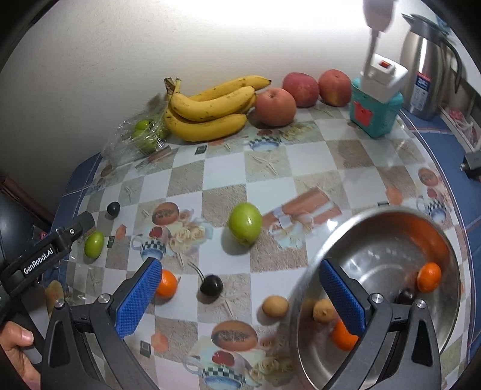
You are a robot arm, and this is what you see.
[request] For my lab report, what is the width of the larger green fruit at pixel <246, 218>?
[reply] It measures about 0.038 m.
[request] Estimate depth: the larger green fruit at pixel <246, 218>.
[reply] 0.199 m from the camera.
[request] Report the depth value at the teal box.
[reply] Around 0.210 m.
